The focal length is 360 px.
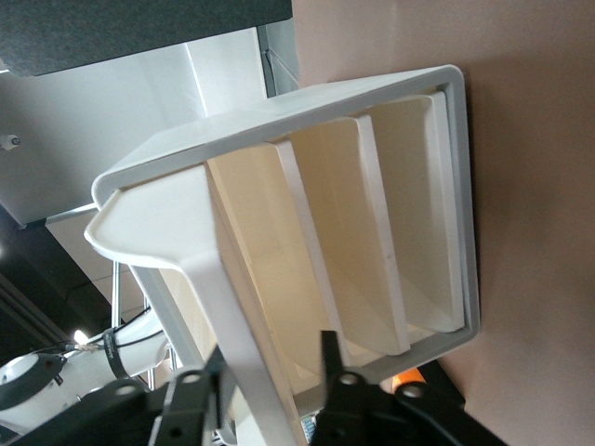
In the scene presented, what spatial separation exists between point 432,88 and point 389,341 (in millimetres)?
260

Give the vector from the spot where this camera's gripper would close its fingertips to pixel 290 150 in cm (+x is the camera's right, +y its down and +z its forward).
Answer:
(0.3, -12.1, 11.1)

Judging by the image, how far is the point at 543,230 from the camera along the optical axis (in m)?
0.27

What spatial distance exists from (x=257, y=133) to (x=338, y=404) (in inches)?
7.88

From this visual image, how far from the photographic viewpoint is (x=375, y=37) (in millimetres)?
407

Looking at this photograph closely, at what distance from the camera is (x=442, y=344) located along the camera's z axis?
0.39 m

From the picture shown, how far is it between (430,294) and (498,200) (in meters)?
0.15

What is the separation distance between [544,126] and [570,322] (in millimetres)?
147

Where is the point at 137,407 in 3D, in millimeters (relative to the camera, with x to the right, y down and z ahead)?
(-48, 53, 105)

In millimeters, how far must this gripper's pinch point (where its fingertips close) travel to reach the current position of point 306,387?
244

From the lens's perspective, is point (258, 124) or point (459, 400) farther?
point (459, 400)

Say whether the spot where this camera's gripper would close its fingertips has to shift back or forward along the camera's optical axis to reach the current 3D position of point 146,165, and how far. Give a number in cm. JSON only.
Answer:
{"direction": "forward", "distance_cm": 7.8}

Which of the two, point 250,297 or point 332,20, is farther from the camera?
point 332,20

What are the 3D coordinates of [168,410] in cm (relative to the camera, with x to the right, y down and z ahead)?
(-3.6, 5.0, 9.7)

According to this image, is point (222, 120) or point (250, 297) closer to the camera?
point (250, 297)

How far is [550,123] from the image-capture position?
234 mm

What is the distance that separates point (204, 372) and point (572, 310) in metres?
0.27

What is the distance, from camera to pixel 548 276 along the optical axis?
0.903 feet

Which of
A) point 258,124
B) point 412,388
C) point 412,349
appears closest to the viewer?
point 412,388

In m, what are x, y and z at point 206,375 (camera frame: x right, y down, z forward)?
(-0.031, 0.050, 0.120)

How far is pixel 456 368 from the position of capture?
47.0 centimetres

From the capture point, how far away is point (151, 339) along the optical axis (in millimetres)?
551

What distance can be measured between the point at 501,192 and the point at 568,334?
119 mm

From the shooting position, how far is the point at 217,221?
0.14 metres

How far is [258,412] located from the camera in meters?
0.14

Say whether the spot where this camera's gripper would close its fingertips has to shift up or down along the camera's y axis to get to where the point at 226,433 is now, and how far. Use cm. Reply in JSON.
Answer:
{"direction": "down", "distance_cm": 13.0}

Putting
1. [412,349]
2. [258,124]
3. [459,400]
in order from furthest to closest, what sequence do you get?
[459,400] > [412,349] > [258,124]
